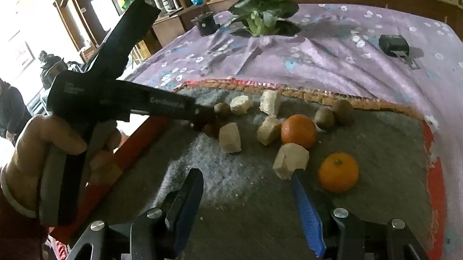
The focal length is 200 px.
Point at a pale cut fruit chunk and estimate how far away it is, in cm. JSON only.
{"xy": [292, 156], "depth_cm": 16.3}
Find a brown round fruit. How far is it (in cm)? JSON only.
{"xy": [325, 119], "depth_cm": 18.8}
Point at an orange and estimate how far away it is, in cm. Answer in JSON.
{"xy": [338, 174], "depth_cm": 13.8}
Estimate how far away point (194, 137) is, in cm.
24.7
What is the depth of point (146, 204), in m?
0.189
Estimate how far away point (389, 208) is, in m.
0.122
